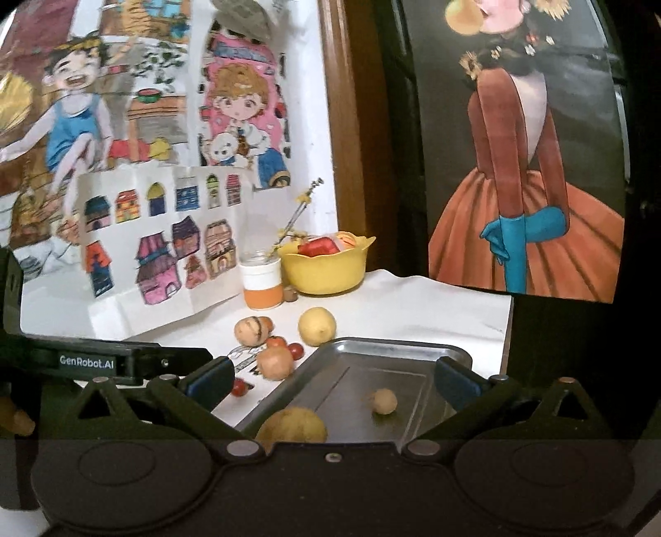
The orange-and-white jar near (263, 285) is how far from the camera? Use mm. 572
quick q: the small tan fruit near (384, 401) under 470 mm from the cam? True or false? True.
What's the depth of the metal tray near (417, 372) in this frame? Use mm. 353
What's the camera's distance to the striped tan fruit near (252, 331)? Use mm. 435
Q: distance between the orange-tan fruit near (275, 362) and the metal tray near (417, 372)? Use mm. 171
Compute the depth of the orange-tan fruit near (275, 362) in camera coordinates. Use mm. 352
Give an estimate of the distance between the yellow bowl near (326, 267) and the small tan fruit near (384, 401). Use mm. 335
